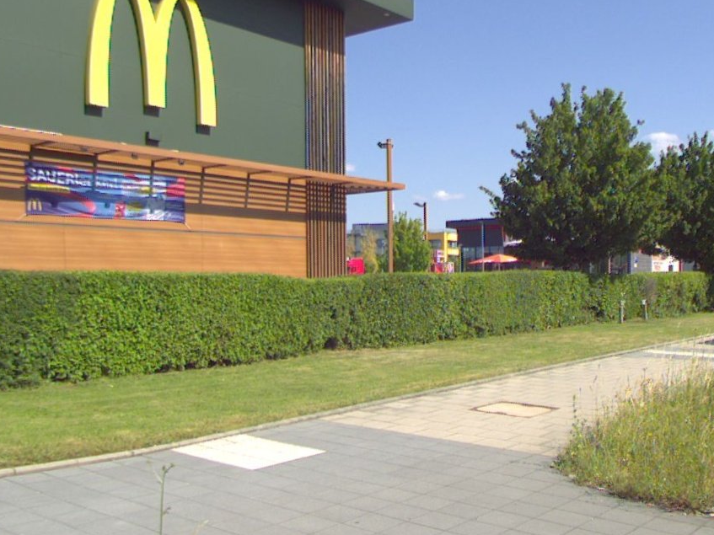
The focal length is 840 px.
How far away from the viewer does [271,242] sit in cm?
2201

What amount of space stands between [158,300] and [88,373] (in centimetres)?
141

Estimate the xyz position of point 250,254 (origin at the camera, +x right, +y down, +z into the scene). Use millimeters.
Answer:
(-2700, -296, 21509)

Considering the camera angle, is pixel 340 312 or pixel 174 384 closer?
pixel 174 384

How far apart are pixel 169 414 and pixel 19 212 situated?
964cm

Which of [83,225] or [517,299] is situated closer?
[83,225]

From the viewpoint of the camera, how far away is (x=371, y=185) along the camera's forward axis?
80.2 ft

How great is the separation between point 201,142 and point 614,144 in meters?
11.0

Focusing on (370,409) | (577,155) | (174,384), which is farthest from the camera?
(577,155)

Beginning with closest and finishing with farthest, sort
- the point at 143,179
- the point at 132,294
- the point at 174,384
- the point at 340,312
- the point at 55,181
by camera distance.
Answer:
1. the point at 174,384
2. the point at 132,294
3. the point at 340,312
4. the point at 55,181
5. the point at 143,179

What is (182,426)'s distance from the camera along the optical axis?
8.09 metres

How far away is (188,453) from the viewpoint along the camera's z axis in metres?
7.15

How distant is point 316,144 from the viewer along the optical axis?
2334 centimetres

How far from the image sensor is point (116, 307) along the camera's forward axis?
11.7 meters

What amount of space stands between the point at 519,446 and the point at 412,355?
694cm

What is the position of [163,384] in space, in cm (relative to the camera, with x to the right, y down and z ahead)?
(-252, 148, 1095)

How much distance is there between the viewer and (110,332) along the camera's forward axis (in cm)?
1162

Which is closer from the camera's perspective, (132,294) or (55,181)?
(132,294)

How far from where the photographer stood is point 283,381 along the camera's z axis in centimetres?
1135

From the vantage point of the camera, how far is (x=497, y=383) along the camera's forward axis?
37.3 feet

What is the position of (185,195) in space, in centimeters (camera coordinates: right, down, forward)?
(-405, -162, 2000)

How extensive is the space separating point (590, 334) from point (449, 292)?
3.68 m

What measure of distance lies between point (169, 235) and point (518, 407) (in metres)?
12.1
